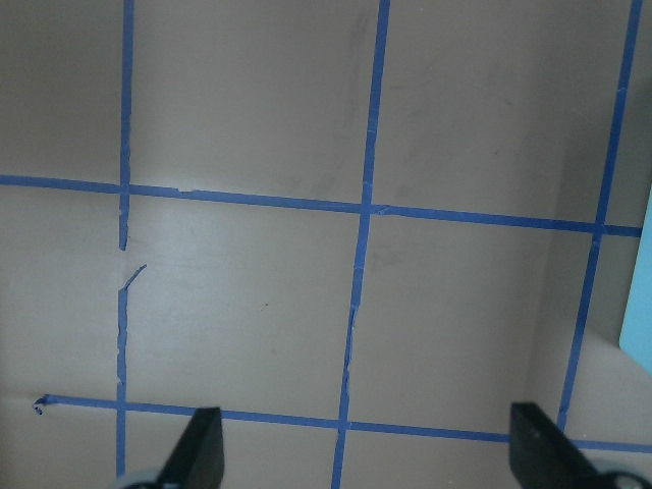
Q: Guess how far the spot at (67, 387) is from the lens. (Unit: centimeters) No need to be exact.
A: The depth is 52 cm.
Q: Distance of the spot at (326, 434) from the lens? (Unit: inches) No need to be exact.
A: That's 21 in.
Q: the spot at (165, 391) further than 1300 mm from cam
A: no
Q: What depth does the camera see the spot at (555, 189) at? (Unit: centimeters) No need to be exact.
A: The depth is 48 cm.
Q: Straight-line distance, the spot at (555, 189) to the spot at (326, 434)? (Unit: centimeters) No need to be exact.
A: ~35 cm
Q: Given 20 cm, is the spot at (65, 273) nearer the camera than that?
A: no
